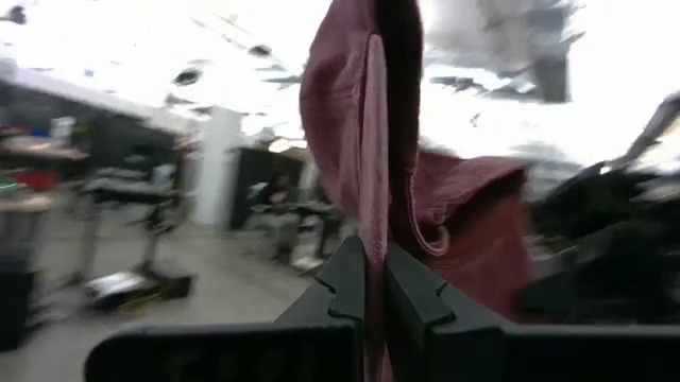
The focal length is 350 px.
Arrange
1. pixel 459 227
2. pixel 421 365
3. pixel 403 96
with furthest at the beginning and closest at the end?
1. pixel 459 227
2. pixel 403 96
3. pixel 421 365

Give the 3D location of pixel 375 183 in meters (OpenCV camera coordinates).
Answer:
(0.010, -0.003, 0.105)

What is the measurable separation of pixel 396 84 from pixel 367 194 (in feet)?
0.149

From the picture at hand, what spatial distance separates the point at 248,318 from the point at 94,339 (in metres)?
0.906

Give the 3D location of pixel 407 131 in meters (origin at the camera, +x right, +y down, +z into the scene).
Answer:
(0.024, -0.023, 0.126)

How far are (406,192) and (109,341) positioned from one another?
10.5 cm

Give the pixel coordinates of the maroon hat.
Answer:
(372,202)

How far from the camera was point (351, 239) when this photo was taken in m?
0.104

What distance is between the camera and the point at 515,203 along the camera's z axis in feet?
0.616

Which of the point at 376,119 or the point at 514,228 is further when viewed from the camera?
the point at 514,228

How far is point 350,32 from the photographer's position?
133 mm

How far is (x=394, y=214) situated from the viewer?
0.131 metres

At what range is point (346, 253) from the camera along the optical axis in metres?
0.092

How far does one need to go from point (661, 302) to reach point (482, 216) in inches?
5.28

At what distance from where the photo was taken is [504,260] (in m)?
0.183

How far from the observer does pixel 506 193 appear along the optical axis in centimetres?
18.6

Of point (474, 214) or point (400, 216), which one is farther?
point (474, 214)

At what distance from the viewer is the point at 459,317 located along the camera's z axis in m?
0.061
